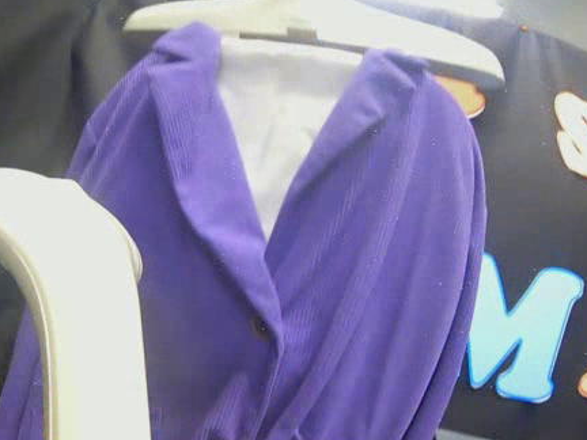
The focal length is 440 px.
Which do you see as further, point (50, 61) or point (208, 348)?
point (50, 61)

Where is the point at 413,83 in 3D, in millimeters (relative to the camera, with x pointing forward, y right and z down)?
(347, 110, -125)

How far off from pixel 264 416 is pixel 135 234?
18.4cm

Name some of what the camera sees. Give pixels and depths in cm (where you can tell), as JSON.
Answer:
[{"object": "white shirt", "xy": [279, 122], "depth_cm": 36.8}, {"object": "purple ribbed cardigan", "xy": [300, 299], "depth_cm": 31.6}, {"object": "white garment steamer", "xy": [83, 367], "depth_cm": 10.6}, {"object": "white hanger", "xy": [314, 15]}]

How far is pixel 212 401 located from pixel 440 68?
374 mm

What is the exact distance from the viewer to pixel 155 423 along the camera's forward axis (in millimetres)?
298

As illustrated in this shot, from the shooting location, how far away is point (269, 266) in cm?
32.1

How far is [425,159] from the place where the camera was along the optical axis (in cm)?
33.8

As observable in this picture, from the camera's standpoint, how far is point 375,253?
314mm

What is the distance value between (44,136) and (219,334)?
852mm

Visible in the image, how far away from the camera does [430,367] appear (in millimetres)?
320

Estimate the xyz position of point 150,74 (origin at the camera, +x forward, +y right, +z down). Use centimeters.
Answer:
(32.3, -10.2, -13.4)

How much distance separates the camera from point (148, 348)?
31.2 centimetres

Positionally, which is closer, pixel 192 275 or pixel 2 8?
pixel 192 275

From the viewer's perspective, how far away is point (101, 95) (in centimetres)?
92.7

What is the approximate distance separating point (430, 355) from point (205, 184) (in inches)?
8.88

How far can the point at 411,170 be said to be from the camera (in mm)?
332

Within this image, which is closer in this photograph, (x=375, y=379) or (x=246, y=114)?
(x=375, y=379)
